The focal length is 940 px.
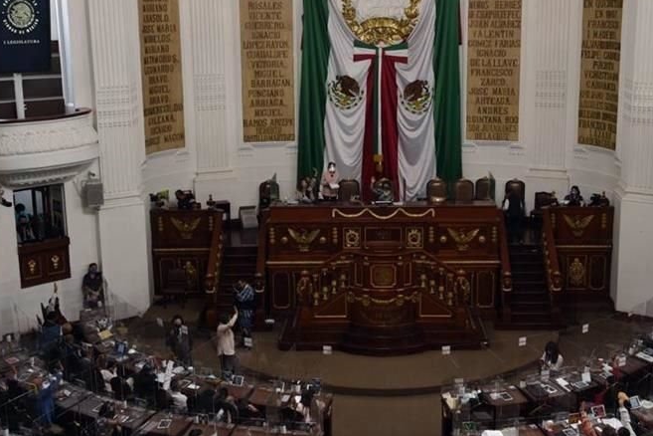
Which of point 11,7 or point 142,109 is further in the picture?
point 142,109

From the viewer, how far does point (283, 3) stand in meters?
22.8

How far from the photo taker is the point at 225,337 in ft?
54.5

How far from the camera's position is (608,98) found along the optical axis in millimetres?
20700

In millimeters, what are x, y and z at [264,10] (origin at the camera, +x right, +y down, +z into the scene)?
(-1483, -5000, 22771)

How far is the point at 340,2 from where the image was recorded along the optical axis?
22828 mm

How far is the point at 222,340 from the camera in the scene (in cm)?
1666

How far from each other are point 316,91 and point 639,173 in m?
7.95

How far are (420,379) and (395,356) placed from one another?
114cm

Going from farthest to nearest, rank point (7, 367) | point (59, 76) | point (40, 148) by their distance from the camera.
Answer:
1. point (59, 76)
2. point (40, 148)
3. point (7, 367)

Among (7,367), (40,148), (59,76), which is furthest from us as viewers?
(59,76)

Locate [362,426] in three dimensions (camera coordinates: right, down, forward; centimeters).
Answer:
(60, 345, 1571)

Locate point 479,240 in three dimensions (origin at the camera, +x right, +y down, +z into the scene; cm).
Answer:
(325, 48, 1988)

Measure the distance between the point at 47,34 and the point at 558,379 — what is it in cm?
1144

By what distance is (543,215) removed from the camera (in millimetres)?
20409

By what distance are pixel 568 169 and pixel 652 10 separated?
472 cm

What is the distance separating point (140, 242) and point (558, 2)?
433 inches

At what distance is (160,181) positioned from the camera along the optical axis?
2212 centimetres

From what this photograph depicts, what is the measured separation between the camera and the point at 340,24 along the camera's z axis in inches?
899

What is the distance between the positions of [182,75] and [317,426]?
36.2 ft

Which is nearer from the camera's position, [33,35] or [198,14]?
[33,35]

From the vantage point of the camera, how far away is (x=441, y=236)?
19947 mm

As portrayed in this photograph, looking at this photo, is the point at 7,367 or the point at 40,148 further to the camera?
the point at 40,148
